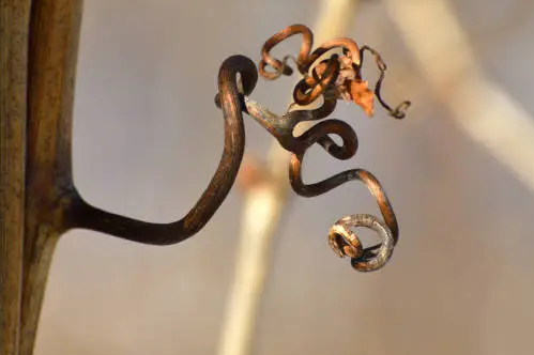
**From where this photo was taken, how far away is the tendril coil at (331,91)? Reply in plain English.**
The camera sees the tendril coil at (331,91) at a depth of 5.0 inches.

